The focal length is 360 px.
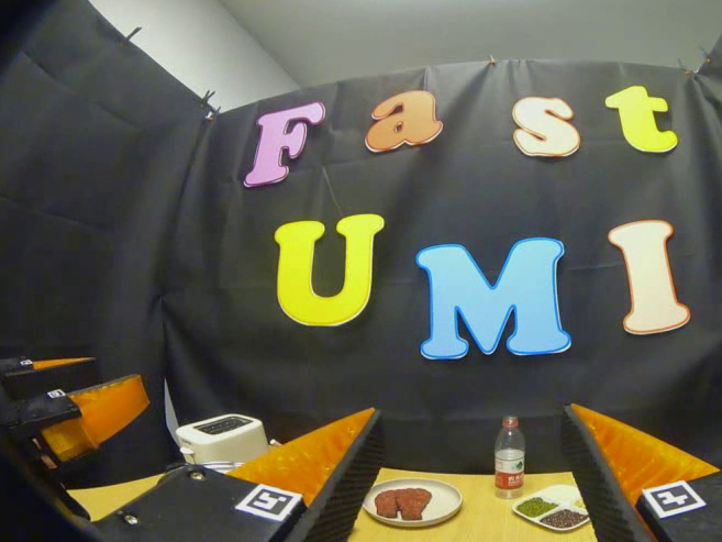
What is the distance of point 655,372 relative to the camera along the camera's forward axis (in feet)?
1.751

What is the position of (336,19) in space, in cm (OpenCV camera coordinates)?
(-38.7, -214.7, 207.1)

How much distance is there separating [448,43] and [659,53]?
1.654 m

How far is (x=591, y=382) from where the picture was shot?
607 millimetres

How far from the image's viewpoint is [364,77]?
113.4 cm

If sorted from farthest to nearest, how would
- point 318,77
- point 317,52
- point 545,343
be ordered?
point 318,77
point 317,52
point 545,343

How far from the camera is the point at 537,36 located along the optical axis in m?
1.803

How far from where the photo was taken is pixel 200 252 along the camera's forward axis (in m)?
1.066

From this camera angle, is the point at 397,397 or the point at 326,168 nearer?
the point at 397,397

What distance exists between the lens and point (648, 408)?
522 mm

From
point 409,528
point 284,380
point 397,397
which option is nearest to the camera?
point 409,528

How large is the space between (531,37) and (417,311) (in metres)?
2.508

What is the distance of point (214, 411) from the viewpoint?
962mm

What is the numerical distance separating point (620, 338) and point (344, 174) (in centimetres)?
88.1

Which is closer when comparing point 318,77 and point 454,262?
point 454,262

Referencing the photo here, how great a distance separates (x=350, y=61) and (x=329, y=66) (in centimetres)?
21.6

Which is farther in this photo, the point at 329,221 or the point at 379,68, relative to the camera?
the point at 379,68

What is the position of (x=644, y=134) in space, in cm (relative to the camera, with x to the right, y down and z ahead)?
(74.0, -44.2, 66.1)

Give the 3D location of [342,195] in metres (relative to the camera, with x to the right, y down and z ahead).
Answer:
(-0.060, -0.240, 0.984)

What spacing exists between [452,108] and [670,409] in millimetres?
1112

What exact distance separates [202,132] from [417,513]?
1.518 meters

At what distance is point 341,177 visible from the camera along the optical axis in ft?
3.294

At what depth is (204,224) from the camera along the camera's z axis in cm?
109.3
